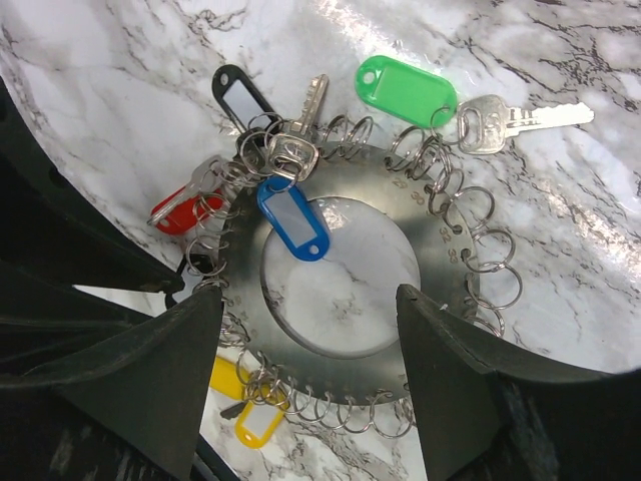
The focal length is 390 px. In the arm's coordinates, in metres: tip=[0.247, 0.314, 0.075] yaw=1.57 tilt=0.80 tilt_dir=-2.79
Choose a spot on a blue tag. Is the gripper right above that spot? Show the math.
Blue tag: pixel (285, 209)
Where the gripper would land: (350, 265)
Error right in the picture ≈ -0.031 m
Error up in the picture ≈ 0.030 m
Picture right, in the arm's axes = (cos(yaw), sin(yaw)) = (cos(1.57), sin(1.57)) = (0.001, 1.000)
Picture up, in the arm's axes = (-sin(yaw), cos(yaw)) = (-1.000, 0.001)
Move = error right · picture right + error up · picture up = -0.031 · (0.001, 1.000) + 0.030 · (-1.000, 0.001) = (-0.030, -0.031) m
Goal = tip + move = (0.247, 0.314) + (-0.030, -0.031) = (0.217, 0.283) m
Length of the move = √((-0.030)² + (-0.031)²) = 0.043 m
Lined up (within 0.02 m)? 0.043 ≥ 0.02, so no
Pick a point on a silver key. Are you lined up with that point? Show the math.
Silver key: pixel (502, 122)
Where the gripper would land: (350, 265)
Error right in the picture ≈ 0.070 m
Error up in the picture ≈ 0.068 m
Picture right, in the arm's axes = (cos(yaw), sin(yaw)) = (cos(1.57), sin(1.57)) = (0.001, 1.000)
Picture up, in the arm's axes = (-sin(yaw), cos(yaw)) = (-1.000, 0.001)
Move = error right · picture right + error up · picture up = 0.070 · (0.001, 1.000) + 0.068 · (-1.000, 0.001) = (-0.068, 0.070) m
Goal = tip + move = (0.247, 0.314) + (-0.068, 0.070) = (0.179, 0.384) m
Length of the move = √((-0.068)² + 0.070²) = 0.098 m
Lined up (within 0.02 m)? 0.098 ≥ 0.02, so no
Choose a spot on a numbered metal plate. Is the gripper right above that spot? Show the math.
Numbered metal plate: pixel (362, 179)
Where the gripper would land: (350, 265)
Error right in the picture ≈ 0.007 m
Error up in the picture ≈ 0.044 m
Picture right, in the arm's axes = (cos(yaw), sin(yaw)) = (cos(1.57), sin(1.57)) = (0.001, 1.000)
Picture up, in the arm's axes = (-sin(yaw), cos(yaw)) = (-1.000, 0.001)
Move = error right · picture right + error up · picture up = 0.007 · (0.001, 1.000) + 0.044 · (-1.000, 0.001) = (-0.044, 0.007) m
Goal = tip + move = (0.247, 0.314) + (-0.044, 0.007) = (0.203, 0.321) m
Length of the move = √((-0.044)² + 0.007²) = 0.045 m
Lined up (within 0.02 m)? 0.045 ≥ 0.02, so no
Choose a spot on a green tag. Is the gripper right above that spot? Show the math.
Green tag: pixel (391, 85)
Where the gripper would land: (350, 265)
Error right in the picture ≈ 0.022 m
Error up in the picture ≈ 0.087 m
Picture right, in the arm's axes = (cos(yaw), sin(yaw)) = (cos(1.57), sin(1.57)) = (0.001, 1.000)
Picture up, in the arm's axes = (-sin(yaw), cos(yaw)) = (-1.000, 0.001)
Move = error right · picture right + error up · picture up = 0.022 · (0.001, 1.000) + 0.087 · (-1.000, 0.001) = (-0.087, 0.022) m
Goal = tip + move = (0.247, 0.314) + (-0.087, 0.022) = (0.160, 0.336) m
Length of the move = √((-0.087)² + 0.022²) = 0.090 m
Lined up (within 0.02 m)? 0.090 ≥ 0.02, so no
